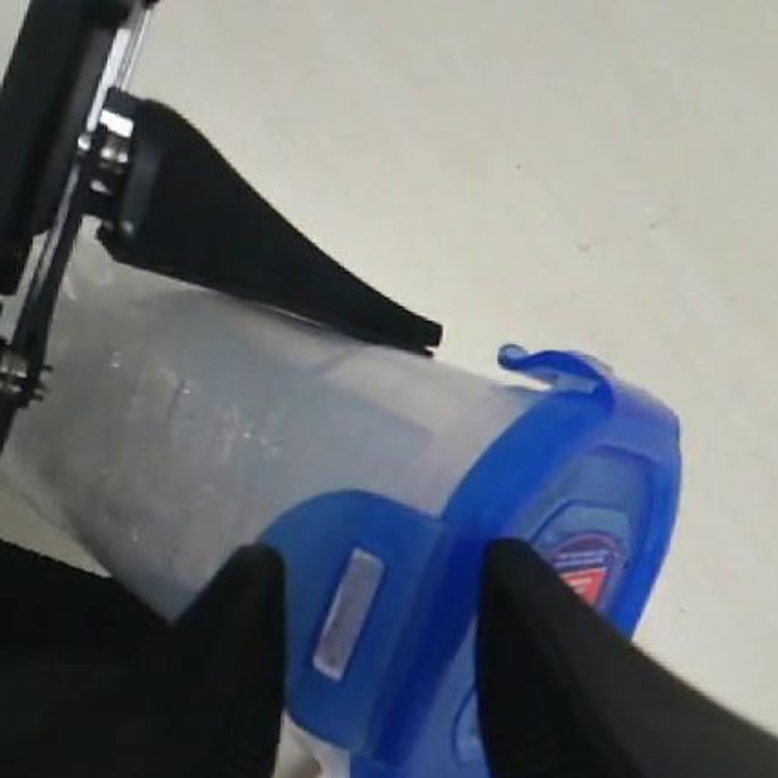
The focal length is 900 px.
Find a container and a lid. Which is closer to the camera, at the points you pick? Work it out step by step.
Container: at (210, 423), depth ≈ 14.6 cm
Lid: at (396, 718), depth ≈ 11.4 cm
Compare the depths: 11.4 < 14.6
Answer: lid
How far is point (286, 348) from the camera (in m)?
0.149
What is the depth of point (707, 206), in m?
0.282
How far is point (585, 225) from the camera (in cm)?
27.8
